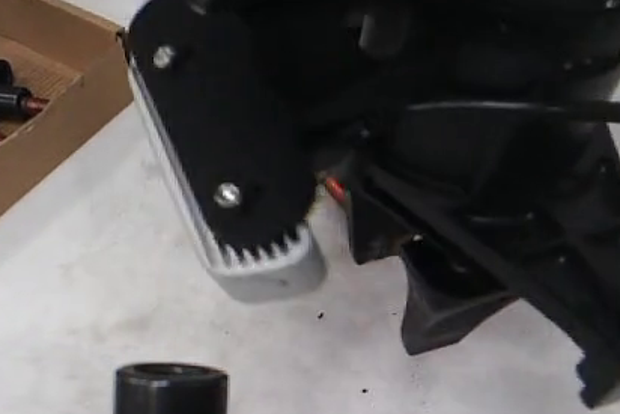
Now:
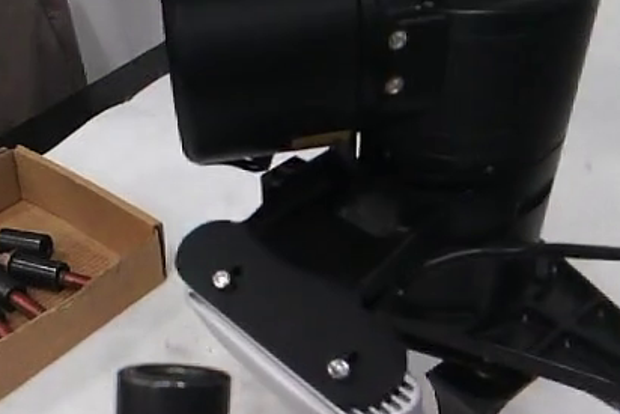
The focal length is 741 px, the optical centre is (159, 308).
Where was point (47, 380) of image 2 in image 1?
[19, 213]
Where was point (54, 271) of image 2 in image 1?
[15, 98]
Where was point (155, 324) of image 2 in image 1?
[128, 143]
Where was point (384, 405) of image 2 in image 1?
moved
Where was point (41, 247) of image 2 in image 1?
out of view
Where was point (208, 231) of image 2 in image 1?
moved
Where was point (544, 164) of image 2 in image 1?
moved
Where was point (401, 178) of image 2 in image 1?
moved
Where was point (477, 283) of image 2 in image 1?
moved
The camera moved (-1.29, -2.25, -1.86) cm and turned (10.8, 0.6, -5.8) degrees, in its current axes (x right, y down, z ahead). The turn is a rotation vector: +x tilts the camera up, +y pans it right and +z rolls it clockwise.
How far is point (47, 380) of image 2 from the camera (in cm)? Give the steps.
Same point in image 1: (19, 213)
Lens distortion: small
Corrected for the turn = (19, 213) rotated by (-10.8, -0.6, 5.8) degrees = (15, 339)
Shift in y = 339 - 380 = -41 px
Pixels from centre = 339 - 308 = 31 px
Depth = (focal length * move down - pixels from centre * move ahead) / shift = (741 * (-2.25) - 31 * (-1.86)) / (-41) = (-1667.25 - (-57.66)) / (-41) = -1609.59 / (-41) = 39.3 cm
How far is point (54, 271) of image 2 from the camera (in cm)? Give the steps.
Same point in image 1: (15, 98)
Lens distortion: small
Corrected for the turn = (15, 98) rotated by (-10.8, -0.6, 5.8) degrees = (27, 229)
Shift in y = 229 - 271 = -42 px
Pixels from centre = 229 - 308 = -79 px
Depth = (focal length * move down - pixels from centre * move ahead) / shift = (741 * (-2.25) - (-79) * (-1.86)) / (-42) = (-1667.25 - 146.94) / (-42) = -1814.19 / (-42) = 43.2 cm
